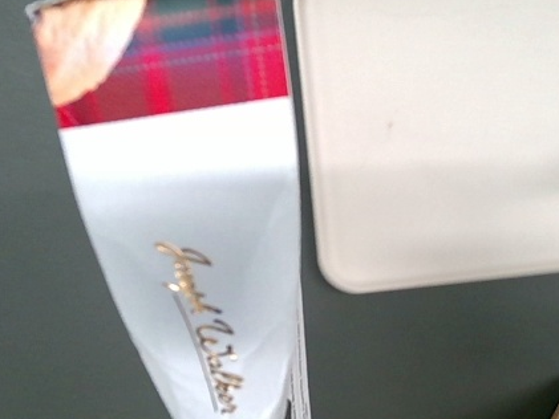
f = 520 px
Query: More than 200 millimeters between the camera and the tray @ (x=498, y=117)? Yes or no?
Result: Yes
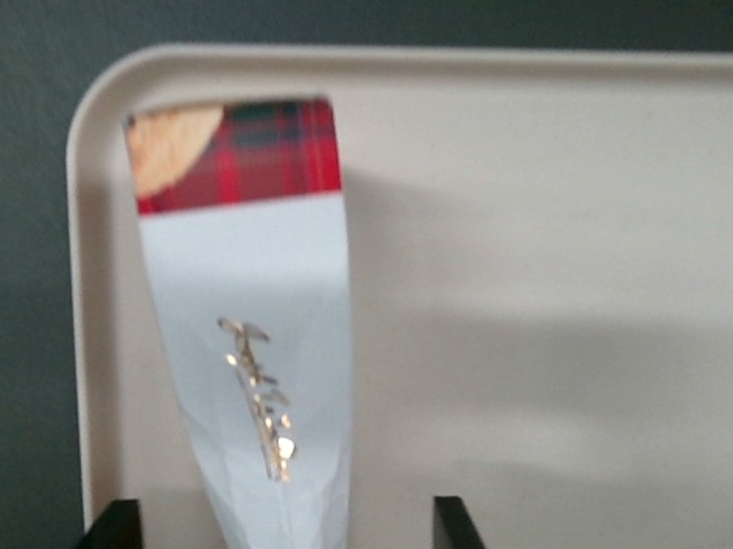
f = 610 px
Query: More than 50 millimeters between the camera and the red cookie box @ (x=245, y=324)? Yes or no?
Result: Yes
